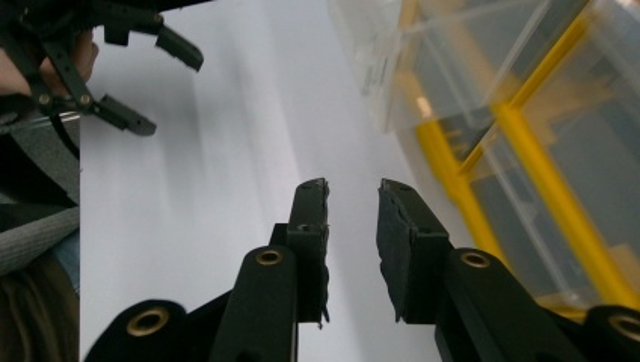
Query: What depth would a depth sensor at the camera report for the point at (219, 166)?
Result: roughly 33.5 centimeters
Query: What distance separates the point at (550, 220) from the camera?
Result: roughly 19.0 centimeters
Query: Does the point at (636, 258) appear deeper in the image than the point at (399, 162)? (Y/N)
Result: N
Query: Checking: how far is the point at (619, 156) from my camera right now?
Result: roughly 14.8 centimeters
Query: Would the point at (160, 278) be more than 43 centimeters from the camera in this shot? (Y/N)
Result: N
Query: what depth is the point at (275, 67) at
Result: roughly 38.7 centimeters
